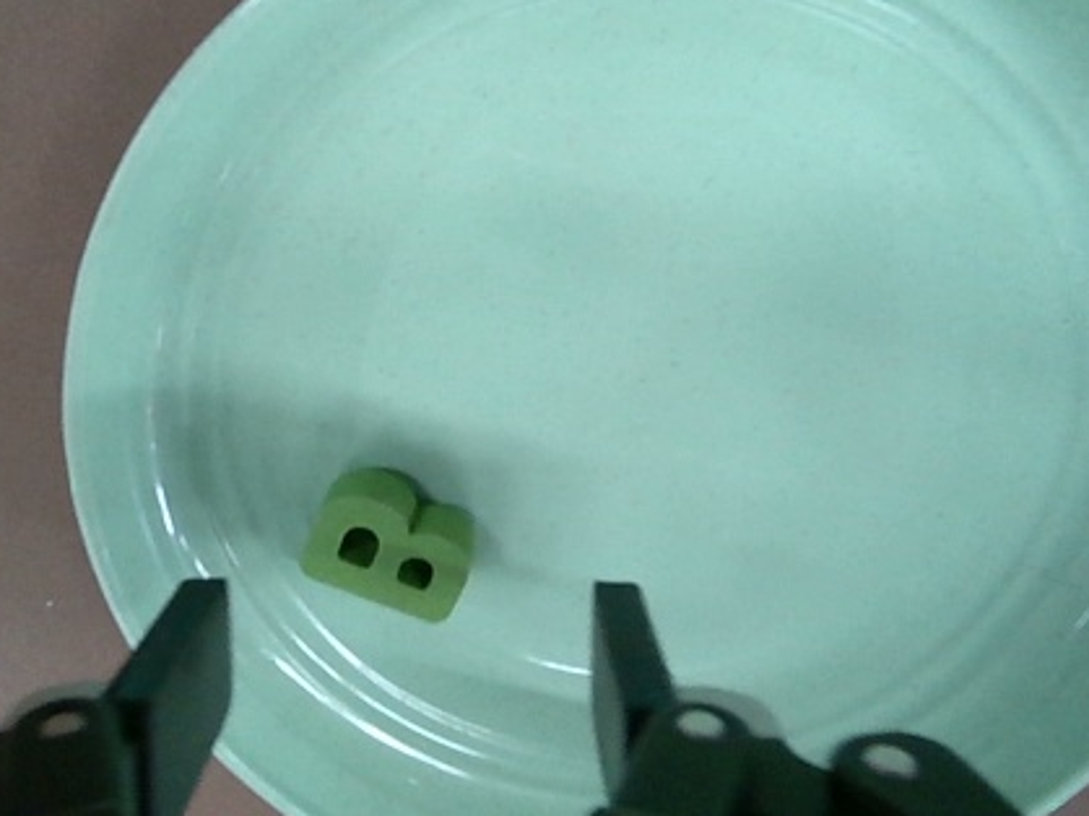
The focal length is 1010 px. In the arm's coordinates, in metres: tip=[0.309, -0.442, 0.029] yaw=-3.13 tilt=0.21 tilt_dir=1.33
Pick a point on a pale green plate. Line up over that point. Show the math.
Pale green plate: pixel (731, 204)
Spot straight below the gripper: (422, 580)
Error right in the picture ≈ 0.054 m
Error up in the picture ≈ 0.069 m
Picture right, in the arm's axes = (cos(yaw), sin(yaw)) = (cos(-3.13), sin(-3.13)) = (-1.000, -0.012)
Picture up, in the arm's axes = (-sin(yaw), cos(yaw)) = (0.012, -1.000)
Move = error right * picture right + error up * picture up = 0.054 * (-1.000, -0.012) + 0.069 * (0.012, -1.000) = (-0.053, -0.070) m
New position = tip + move = (0.309, -0.442) + (-0.053, -0.070) = (0.256, -0.512) m
Length of the move = sqrt((-0.053)^2 + (-0.070)^2) = 0.088 m
Lined up already (within 0.02 m)? 0.088 >= 0.02, so no
